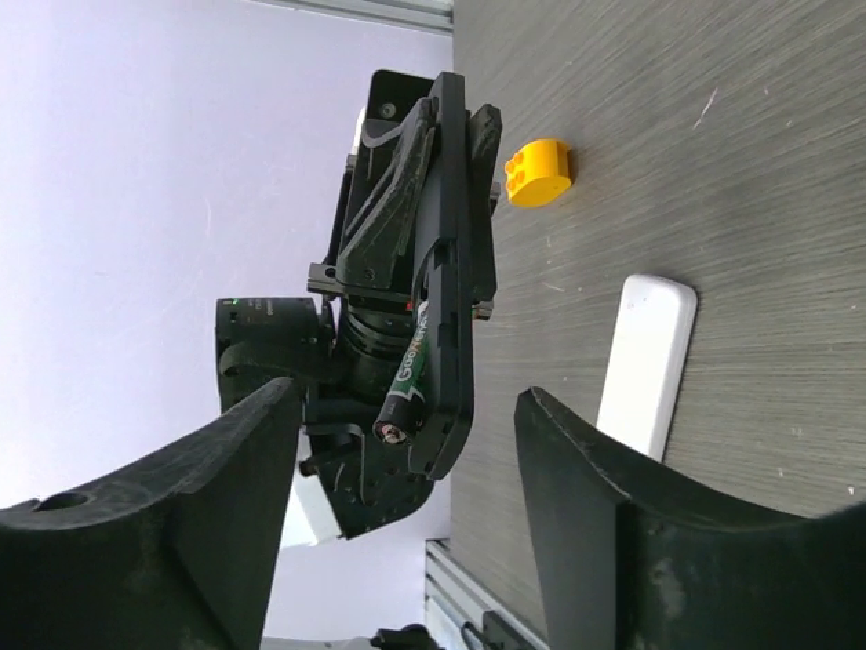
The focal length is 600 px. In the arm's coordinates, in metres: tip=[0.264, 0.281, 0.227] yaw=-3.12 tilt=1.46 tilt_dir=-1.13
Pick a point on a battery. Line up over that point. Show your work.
Battery: at (404, 406)
Spot straight below the gripper: (406, 400)
Gap right in the image ≈ 0.004 m
Gap up in the image ≈ -0.002 m
Image right, in the arm's axes = (cos(yaw), sin(yaw)) = (cos(-3.12), sin(-3.12)) = (-1.000, -0.022)
Image up, in the arm's axes = (-sin(yaw), cos(yaw)) = (0.022, -1.000)
Move = gap right · image right + gap up · image up = 0.004 · (-1.000, -0.022) + (-0.002) · (0.022, -1.000) = (-0.004, 0.002) m
Goal = tip + move = (0.264, 0.281) + (-0.004, 0.002) = (0.260, 0.283) m
Length of the move = √((-0.004)² + 0.002²) = 0.004 m
Lined up before moving (within 0.02 m)? 0.004 < 0.02, so yes
